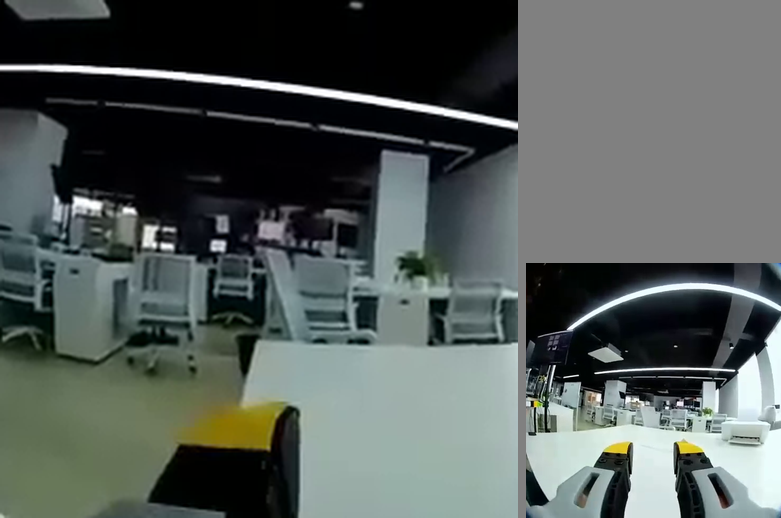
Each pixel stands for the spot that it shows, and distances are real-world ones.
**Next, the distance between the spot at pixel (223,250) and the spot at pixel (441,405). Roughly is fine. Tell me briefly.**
It comes to 5.4 m.

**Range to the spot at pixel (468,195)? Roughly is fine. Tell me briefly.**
Its depth is about 5.8 m.

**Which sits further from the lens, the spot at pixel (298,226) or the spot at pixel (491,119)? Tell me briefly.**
Looks like the spot at pixel (298,226).

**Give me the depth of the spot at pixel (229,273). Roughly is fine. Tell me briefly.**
5.7 m or so.

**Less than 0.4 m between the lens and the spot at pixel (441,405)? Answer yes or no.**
no

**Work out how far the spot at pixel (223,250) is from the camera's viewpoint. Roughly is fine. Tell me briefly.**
I'd estimate 6.0 m.

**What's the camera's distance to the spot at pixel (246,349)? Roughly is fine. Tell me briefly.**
About 3.7 m.

